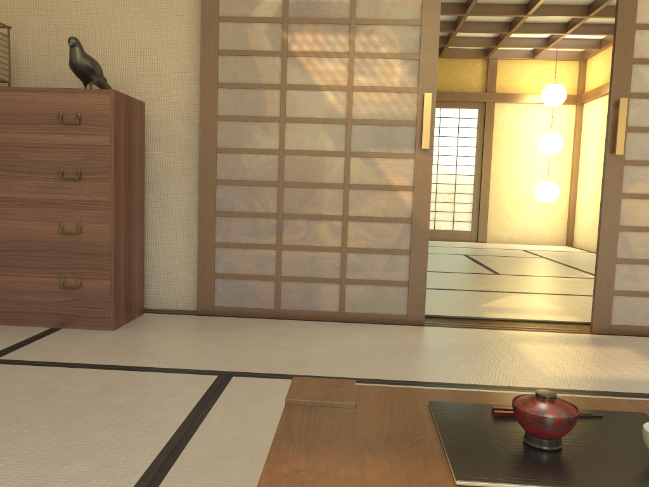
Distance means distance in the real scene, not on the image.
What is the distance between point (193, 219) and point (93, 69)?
97 cm

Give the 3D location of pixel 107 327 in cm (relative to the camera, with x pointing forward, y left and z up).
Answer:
(283, 109, -42)

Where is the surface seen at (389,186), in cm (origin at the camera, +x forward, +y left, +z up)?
(316, -36, 32)

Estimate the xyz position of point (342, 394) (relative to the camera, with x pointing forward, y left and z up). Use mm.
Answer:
(1077, -35, -288)

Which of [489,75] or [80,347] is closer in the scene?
[80,347]

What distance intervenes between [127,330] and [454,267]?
378cm

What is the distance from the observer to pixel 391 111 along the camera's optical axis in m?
3.12

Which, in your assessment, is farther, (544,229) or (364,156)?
(544,229)

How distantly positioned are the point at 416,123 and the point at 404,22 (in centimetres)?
55

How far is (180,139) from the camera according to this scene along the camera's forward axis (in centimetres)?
331

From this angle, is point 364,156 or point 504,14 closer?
point 364,156

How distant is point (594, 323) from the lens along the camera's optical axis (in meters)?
3.15

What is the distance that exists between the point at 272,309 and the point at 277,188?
70 cm

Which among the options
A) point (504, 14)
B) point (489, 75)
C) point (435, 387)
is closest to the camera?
point (435, 387)

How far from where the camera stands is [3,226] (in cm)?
281

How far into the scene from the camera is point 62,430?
1.67m

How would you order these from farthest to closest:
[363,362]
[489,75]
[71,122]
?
[489,75]
[71,122]
[363,362]

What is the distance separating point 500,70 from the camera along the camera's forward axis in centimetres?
885

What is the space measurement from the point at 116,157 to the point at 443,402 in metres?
2.24

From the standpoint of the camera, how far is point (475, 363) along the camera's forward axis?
8.15ft

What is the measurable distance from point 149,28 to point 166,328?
1737 millimetres

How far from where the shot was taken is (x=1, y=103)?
108 inches

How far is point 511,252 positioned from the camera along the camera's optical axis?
7.64m
